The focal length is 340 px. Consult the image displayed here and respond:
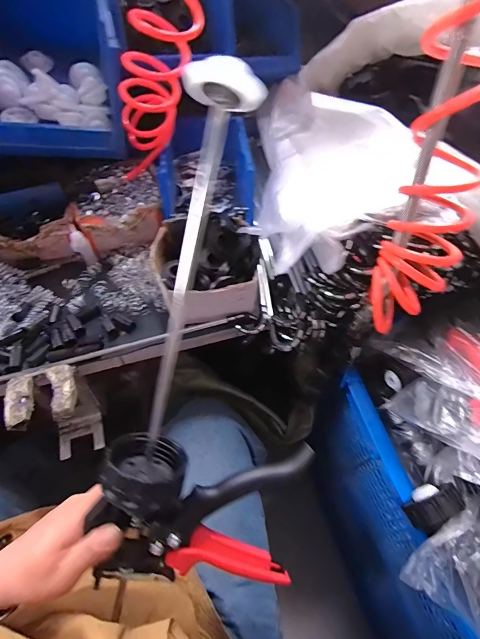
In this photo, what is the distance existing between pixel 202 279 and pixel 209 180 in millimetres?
246

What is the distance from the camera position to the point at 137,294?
0.511 m

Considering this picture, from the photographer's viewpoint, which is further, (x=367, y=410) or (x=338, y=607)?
(x=338, y=607)

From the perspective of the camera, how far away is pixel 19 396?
409 millimetres

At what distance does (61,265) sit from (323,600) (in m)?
0.866

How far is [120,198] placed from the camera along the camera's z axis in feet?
1.940

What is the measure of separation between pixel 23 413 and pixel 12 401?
0.020 metres

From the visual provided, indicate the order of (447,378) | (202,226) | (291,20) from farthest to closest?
1. (291,20)
2. (447,378)
3. (202,226)

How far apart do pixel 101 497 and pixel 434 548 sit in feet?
1.192

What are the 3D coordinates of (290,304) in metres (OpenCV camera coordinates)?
(0.081, -0.024, 0.548)

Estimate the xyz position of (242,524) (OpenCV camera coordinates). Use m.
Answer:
(0.003, 0.275, 0.458)

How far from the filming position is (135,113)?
557 mm

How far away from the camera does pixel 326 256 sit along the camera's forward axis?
1.384 feet

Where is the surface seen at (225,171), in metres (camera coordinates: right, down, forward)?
(-0.029, -0.292, 0.674)

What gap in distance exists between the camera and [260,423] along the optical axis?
62.1 centimetres

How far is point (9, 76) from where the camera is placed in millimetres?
533

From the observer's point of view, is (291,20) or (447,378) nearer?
(447,378)

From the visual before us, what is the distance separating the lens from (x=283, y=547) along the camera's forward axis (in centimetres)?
78.2

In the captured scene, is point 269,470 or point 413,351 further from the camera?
point 413,351

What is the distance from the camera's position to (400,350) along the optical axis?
49.6 centimetres

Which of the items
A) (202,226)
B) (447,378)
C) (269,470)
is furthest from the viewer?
(447,378)

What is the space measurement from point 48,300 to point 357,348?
464 mm

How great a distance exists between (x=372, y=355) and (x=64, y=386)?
18.53 inches
